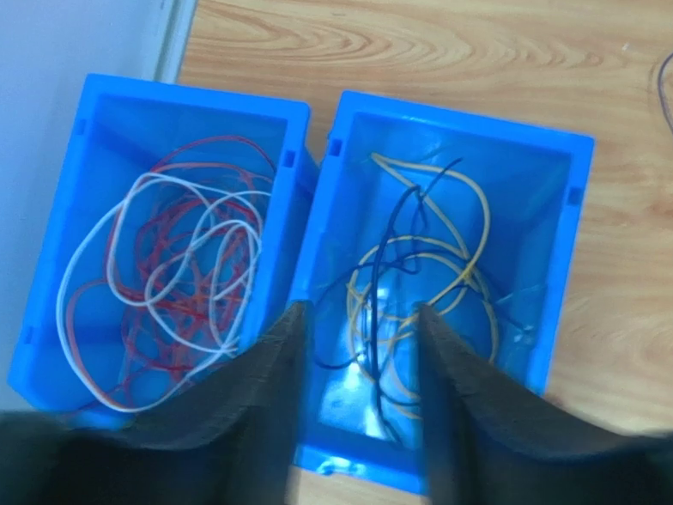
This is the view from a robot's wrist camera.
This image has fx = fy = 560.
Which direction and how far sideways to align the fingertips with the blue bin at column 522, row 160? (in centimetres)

9.9 centimetres to the right

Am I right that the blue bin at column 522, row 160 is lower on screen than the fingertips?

no

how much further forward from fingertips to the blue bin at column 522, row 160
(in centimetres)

18.5 centimetres

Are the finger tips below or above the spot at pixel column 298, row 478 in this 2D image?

above

